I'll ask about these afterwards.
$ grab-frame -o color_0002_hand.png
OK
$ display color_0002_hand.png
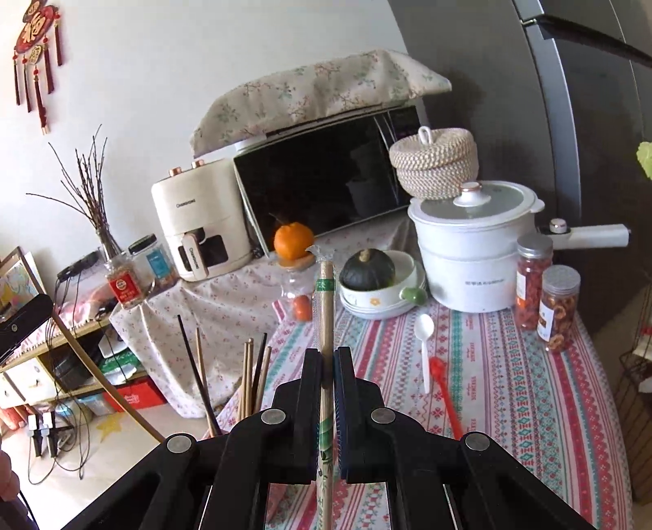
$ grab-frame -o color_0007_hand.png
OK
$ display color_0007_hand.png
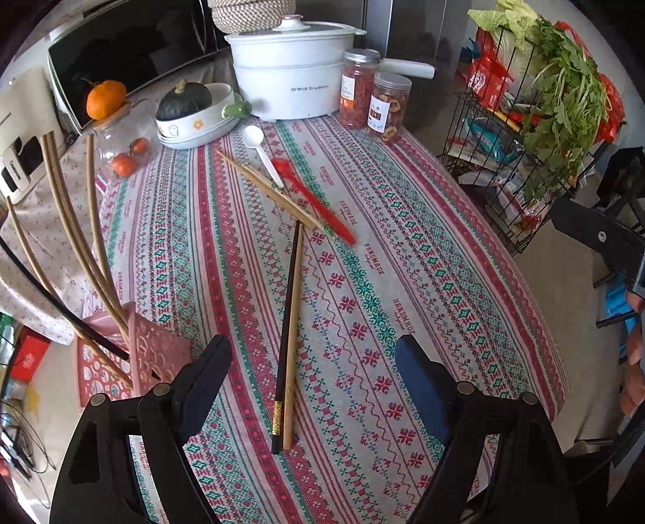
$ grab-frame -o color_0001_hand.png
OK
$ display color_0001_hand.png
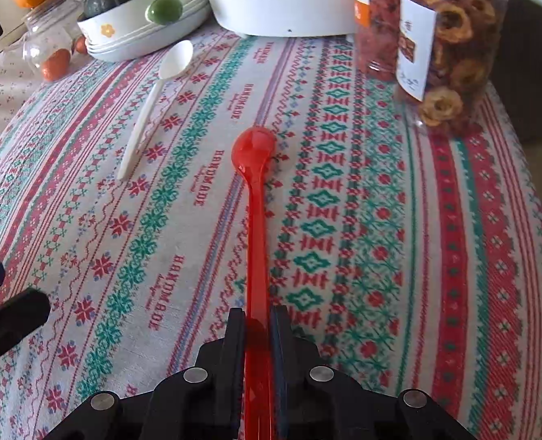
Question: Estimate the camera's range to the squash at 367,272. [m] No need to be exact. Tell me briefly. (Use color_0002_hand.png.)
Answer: Roughly 0.55m from the viewpoint.

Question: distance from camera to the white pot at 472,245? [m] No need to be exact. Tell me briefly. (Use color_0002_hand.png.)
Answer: Depth: 0.41m.

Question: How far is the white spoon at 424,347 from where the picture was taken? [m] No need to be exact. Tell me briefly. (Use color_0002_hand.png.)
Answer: 0.45m or so.

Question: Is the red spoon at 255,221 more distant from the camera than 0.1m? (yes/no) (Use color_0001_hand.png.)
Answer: yes

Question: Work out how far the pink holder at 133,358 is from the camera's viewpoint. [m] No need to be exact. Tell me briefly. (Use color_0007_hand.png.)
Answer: About 0.12m.

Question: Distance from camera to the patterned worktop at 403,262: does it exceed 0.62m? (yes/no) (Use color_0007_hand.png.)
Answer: no

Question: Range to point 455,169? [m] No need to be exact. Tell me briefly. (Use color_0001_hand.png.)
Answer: Somewhere near 0.15m.

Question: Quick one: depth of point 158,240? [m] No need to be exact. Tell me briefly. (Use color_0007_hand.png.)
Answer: 0.28m.

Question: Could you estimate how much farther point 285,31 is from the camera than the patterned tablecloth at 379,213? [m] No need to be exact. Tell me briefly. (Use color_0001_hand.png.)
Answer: Depth difference is 0.08m.

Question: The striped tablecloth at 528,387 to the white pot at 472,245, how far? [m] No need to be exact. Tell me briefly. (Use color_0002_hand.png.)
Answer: It comes to 0.23m.

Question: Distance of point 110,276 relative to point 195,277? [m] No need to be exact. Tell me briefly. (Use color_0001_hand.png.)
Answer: I'd say 0.05m.

